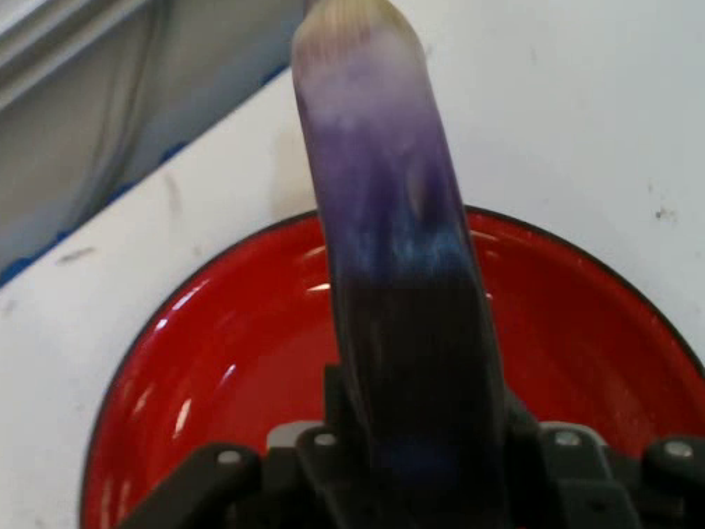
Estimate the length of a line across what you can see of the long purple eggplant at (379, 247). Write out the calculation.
Physical size ≈ 2.4 cm
Edges: (328, 258), (466, 230)
Size in the image = √((466 - 328)² + (258 - 230)²) = 141 px
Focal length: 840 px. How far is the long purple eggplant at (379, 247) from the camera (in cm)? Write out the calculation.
Depth = focal length · physical size / size in the image = 840 · 2.4 / 141 = 14.3 cm
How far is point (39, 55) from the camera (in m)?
0.45
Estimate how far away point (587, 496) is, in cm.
11.3
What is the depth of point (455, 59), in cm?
38.8
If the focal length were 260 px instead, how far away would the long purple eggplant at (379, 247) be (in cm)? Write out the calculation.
Depth = focal length · physical size / size in the image = 260 · 2.4 / 141 = 4.4 cm
